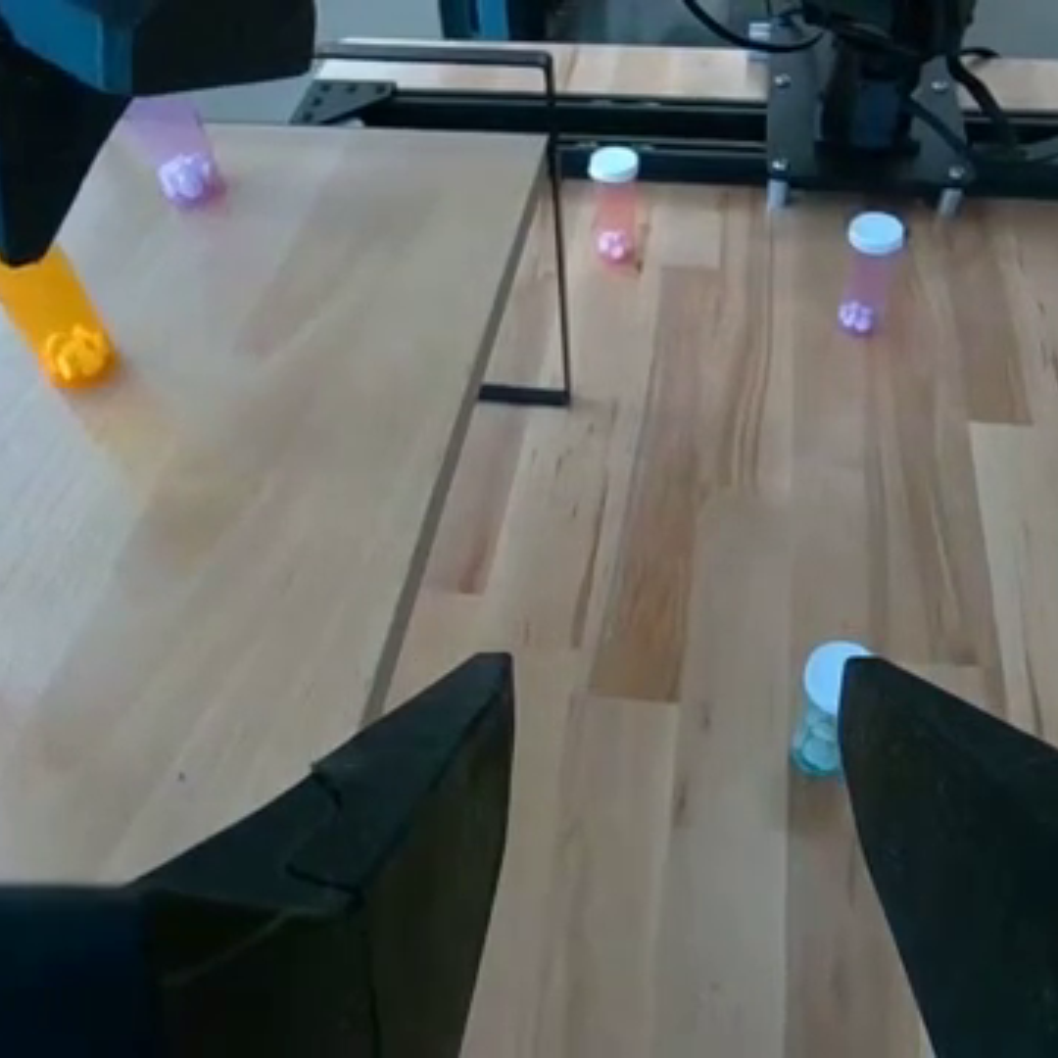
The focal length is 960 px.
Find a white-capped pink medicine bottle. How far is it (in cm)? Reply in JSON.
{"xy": [874, 224], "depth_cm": 48.8}
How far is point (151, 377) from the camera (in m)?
0.301
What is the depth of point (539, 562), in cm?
43.6
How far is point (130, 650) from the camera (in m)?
0.239
